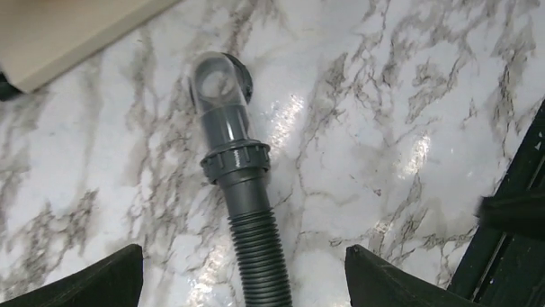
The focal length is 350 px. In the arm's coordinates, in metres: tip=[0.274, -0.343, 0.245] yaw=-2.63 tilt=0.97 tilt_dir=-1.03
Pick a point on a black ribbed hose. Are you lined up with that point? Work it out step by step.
Black ribbed hose: at (236, 163)
Where the gripper would land if it went straight down: (261, 245)
Error right in the image ≈ -0.022 m
Error up in the image ≈ 0.072 m
Image right, in the arm's axes = (cos(yaw), sin(yaw)) = (cos(-2.63), sin(-2.63)) = (-0.872, -0.490)
Image up, in the arm's axes = (-sin(yaw), cos(yaw)) = (0.490, -0.872)
Move = error right * image right + error up * image up = -0.022 * (-0.872, -0.490) + 0.072 * (0.490, -0.872) = (0.054, -0.052) m
Goal = tip + move = (0.274, -0.343) + (0.054, -0.052) = (0.328, -0.395) m
Length of the move = sqrt(0.054^2 + (-0.052)^2) = 0.075 m
Lined up (within 0.02 m)? 0.075 >= 0.02, so no
